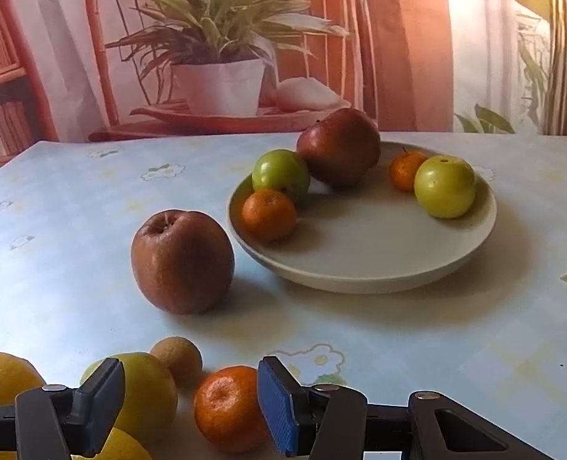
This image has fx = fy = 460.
The camera's distance to the point at [13, 64] comes out to 661 mm.
Of the pair the point at [30, 94] and the point at [53, 344], the one farther out is the point at [30, 94].
Between the point at [364, 361] and the point at [449, 137], the one that lies farther from the camera is the point at [449, 137].
Seen from the camera, the point at [460, 325] lies at a depth of 249 mm.
The point at [531, 316] appears at a camera distance of 245 mm.
